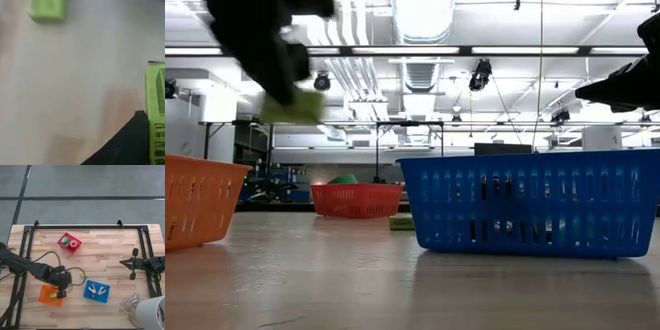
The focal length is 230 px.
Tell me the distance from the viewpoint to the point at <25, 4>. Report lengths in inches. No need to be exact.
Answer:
~10 inches.
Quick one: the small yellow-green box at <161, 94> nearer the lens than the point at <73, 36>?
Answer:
Yep.
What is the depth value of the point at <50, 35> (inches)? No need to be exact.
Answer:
~9 inches.
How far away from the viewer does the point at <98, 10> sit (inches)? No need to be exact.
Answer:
~9 inches.
